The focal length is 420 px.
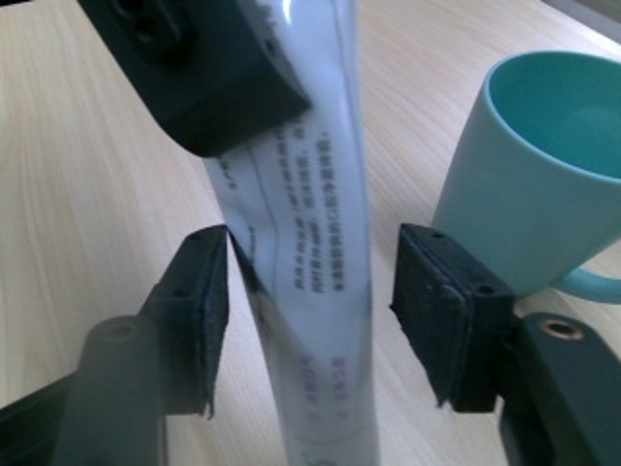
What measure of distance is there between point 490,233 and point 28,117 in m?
0.329

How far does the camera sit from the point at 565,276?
22.4 cm

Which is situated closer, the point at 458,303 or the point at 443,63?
the point at 458,303

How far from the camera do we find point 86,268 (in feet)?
0.758

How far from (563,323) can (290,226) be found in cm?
5.4

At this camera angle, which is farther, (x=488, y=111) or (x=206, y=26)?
(x=488, y=111)

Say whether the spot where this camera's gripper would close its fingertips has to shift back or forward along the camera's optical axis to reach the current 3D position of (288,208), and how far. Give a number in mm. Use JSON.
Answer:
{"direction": "back", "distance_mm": 20}

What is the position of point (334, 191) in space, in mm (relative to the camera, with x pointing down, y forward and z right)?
(-9, 90, 5)

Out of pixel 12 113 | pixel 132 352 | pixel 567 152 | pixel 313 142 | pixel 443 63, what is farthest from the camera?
pixel 443 63

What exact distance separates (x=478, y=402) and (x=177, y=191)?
0.230 m

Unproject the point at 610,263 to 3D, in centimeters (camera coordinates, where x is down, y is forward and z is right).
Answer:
(1.8, 26.2, 17.5)

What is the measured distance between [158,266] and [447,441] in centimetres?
17.1

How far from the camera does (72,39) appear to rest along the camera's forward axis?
372mm

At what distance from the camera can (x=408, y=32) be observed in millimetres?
409

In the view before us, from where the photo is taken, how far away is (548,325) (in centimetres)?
7.2

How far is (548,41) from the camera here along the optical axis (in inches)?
16.23

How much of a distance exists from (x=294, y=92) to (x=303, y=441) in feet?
0.353

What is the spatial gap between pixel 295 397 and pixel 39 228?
0.209 meters

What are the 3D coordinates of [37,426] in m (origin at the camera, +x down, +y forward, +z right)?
(0.028, 0.058, -0.040)

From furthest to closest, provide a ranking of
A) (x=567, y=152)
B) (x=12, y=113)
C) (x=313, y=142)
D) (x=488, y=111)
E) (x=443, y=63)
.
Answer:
(x=443, y=63), (x=12, y=113), (x=567, y=152), (x=488, y=111), (x=313, y=142)

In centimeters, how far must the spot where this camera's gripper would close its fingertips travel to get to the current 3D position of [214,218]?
15.8

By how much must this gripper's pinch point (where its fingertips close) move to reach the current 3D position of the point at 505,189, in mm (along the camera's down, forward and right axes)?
(-25, 70, 82)

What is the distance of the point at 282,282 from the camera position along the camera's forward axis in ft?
0.344

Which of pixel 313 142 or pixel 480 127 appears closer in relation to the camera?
pixel 313 142

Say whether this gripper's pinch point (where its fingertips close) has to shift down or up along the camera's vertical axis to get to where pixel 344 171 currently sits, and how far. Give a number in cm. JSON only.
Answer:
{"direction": "up", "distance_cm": 1.9}

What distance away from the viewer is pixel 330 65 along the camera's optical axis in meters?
0.077

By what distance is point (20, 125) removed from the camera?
30.0cm
